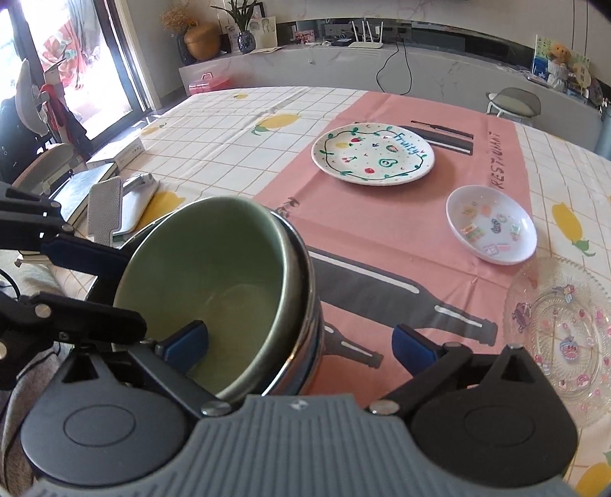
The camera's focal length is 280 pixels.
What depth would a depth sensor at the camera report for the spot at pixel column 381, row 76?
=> 1.38 meters.
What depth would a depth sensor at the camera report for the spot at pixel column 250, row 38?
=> 1.63 meters.
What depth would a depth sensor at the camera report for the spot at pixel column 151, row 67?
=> 1.89 meters.
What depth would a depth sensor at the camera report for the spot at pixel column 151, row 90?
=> 2.02 meters.
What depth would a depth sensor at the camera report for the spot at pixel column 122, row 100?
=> 2.04 meters.
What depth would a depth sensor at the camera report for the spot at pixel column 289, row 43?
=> 1.67 meters.
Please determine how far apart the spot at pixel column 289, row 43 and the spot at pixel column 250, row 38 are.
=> 0.30 meters.
